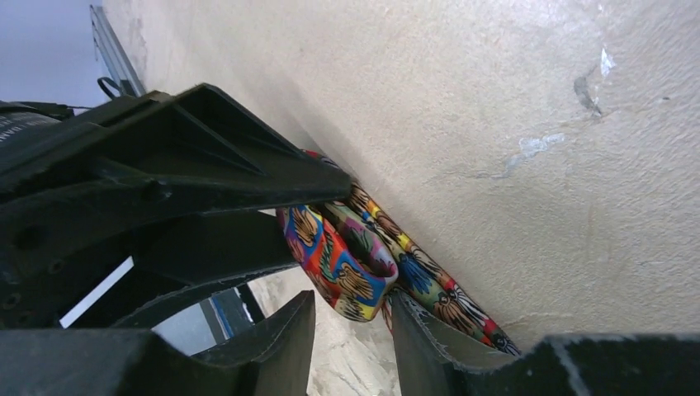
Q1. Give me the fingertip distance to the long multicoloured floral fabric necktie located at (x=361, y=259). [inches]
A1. About 0.6 in

